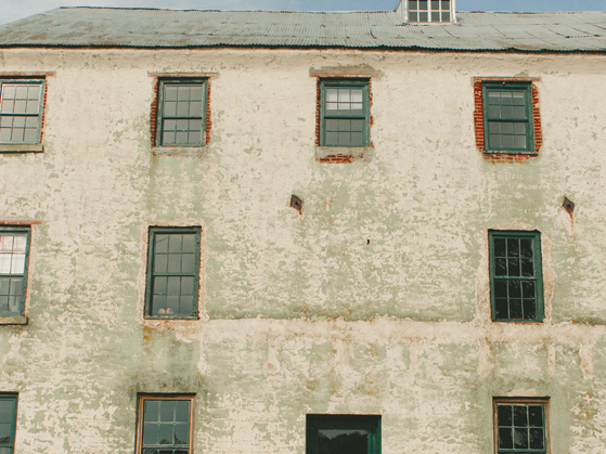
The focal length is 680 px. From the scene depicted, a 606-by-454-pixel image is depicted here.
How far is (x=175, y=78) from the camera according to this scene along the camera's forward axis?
13304 millimetres

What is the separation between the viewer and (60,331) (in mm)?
12024

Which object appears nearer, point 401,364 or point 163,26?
point 401,364

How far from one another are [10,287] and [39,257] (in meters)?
0.78

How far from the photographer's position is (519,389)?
458 inches

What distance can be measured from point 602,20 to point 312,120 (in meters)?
8.39

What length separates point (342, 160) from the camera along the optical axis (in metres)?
12.8

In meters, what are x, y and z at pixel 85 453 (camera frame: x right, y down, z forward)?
(-3.67, 3.82, 11.40)

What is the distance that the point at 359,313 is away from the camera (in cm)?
1201

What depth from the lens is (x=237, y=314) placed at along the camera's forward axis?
473 inches

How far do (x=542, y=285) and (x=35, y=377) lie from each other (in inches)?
358

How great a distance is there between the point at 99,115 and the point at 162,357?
472cm

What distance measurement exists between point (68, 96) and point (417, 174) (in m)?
6.71

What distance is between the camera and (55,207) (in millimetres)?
12687

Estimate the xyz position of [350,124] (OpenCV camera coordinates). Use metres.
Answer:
(0.92, -1.94, 13.15)

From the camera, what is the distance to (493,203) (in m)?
12.6

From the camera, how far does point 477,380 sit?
38.3 feet

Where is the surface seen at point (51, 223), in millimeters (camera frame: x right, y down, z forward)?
(-4544, -41, 12596)

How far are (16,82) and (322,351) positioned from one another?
7766 millimetres

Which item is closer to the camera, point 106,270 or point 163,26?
point 106,270
